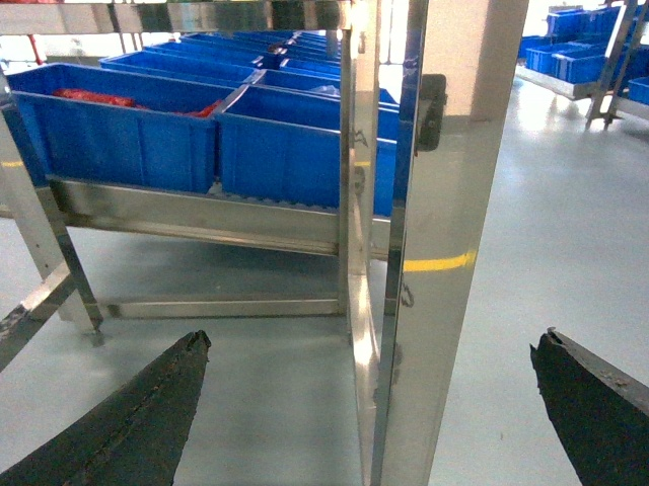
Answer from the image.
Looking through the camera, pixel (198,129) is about 80 cm away.
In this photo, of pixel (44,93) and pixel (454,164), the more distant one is pixel (44,93).
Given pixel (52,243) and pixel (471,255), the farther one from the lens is pixel (52,243).
